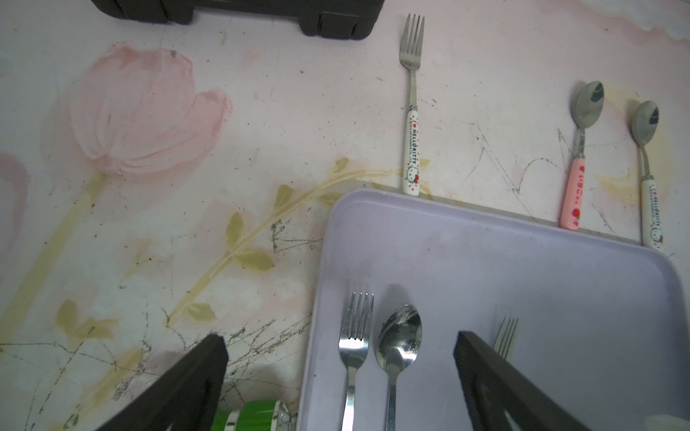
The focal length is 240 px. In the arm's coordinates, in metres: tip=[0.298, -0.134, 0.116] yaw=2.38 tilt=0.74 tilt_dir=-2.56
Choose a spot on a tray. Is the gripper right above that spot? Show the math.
Tray: at (593, 293)
Where the gripper would land: (318, 314)
Gap right in the picture: about 0.279 m
Gap up in the picture: about 0.006 m
Picture right, in the arm's axes = (cos(yaw), sin(yaw)) = (cos(2.38), sin(2.38)) = (-0.724, 0.690)
Picture up, in the arm's axes = (-sin(yaw), cos(yaw)) = (-0.690, -0.724)
Move = gap right * picture right + gap up * picture up = 0.279 * (-0.724, 0.690) + 0.006 * (-0.690, -0.724) = (-0.206, 0.188) m
Goal = tip + move = (0.298, -0.134) + (-0.206, 0.188) = (0.092, 0.054) m
Length of the move = sqrt((-0.206)^2 + 0.188^2) = 0.279 m
Lined up (within 0.02 m)? 0.279 >= 0.02, so no
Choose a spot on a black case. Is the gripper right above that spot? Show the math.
Black case: at (331, 18)
Where the gripper would land: (318, 314)
Gap right in the picture: about 0.007 m
Gap up in the picture: about 0.230 m
Picture right, in the arm's axes = (cos(yaw), sin(yaw)) = (cos(2.38), sin(2.38)) = (-0.724, 0.690)
Picture up, in the arm's axes = (-sin(yaw), cos(yaw)) = (-0.690, -0.724)
Move = gap right * picture right + gap up * picture up = 0.007 * (-0.724, 0.690) + 0.230 * (-0.690, -0.724) = (-0.164, -0.162) m
Goal = tip + move = (0.298, -0.134) + (-0.164, -0.162) = (0.134, -0.296) m
Length of the move = sqrt((-0.164)^2 + (-0.162)^2) = 0.231 m
Lined up (within 0.02 m)? 0.231 >= 0.02, so no
